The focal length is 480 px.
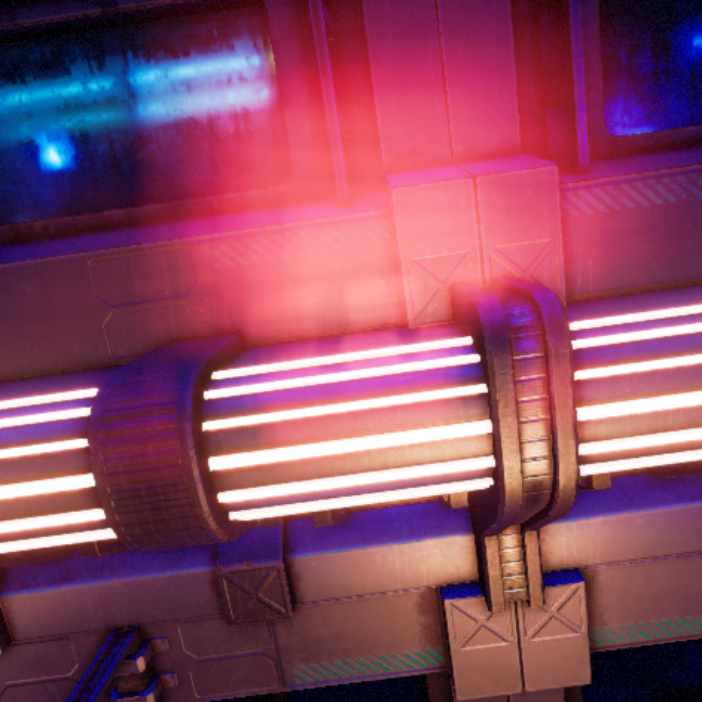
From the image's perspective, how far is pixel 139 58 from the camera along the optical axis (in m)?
3.10

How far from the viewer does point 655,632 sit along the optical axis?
122 inches

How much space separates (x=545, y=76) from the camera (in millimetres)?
2781

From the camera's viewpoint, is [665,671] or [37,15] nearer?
[37,15]

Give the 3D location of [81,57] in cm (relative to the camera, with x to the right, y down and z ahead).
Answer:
(-175, -192, 311)

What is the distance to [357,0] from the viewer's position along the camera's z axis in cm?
280

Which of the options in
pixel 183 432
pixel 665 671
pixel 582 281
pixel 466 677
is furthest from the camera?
pixel 665 671

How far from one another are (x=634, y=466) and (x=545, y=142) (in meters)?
2.01

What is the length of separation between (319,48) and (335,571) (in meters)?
3.08

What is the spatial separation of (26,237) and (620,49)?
4103mm

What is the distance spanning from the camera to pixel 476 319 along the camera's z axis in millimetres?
1905

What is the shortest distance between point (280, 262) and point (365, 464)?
4.11ft

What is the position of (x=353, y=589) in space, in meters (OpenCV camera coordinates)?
(0.02, 1.51, 3.10)

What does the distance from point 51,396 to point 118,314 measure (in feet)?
2.25

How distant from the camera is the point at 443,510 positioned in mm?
3080

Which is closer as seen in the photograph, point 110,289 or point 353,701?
point 110,289

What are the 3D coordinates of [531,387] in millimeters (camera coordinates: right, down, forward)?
(721, 141, 1863)

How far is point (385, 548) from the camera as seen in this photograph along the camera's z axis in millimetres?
3028

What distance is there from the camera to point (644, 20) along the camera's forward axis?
2893 millimetres

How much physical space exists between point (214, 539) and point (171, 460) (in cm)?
44

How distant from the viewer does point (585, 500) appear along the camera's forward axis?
9.79 ft

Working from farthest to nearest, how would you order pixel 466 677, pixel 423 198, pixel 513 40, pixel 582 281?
1. pixel 466 677
2. pixel 513 40
3. pixel 582 281
4. pixel 423 198

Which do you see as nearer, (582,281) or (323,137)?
(582,281)
